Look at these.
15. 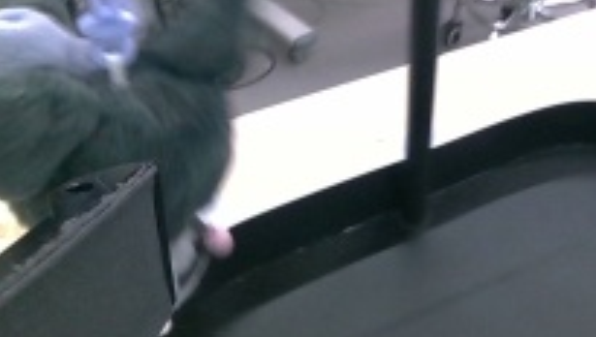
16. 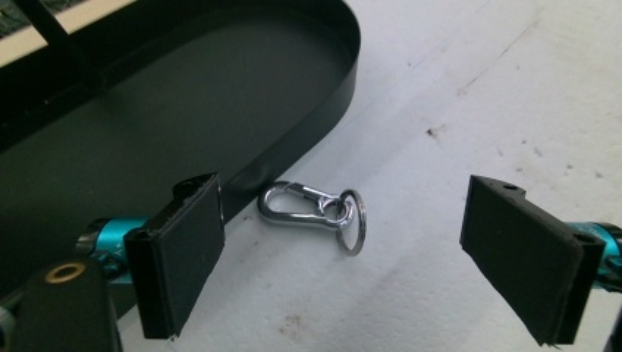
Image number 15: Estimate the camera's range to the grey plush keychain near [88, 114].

0.162 m

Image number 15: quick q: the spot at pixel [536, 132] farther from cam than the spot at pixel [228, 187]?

no

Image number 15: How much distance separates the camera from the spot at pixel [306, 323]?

0.263 m

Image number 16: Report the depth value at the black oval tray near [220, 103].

0.201 m

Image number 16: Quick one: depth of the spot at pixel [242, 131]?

0.189 m

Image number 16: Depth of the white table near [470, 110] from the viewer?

0.193 m

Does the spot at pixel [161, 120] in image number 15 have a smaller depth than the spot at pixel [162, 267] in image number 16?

no

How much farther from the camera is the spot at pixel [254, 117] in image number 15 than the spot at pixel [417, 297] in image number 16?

0.267 m

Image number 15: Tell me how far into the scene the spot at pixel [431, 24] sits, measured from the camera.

0.217 m

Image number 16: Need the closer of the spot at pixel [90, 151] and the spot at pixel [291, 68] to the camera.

the spot at pixel [90, 151]

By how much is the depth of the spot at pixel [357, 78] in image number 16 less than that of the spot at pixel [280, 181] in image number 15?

0.148 m

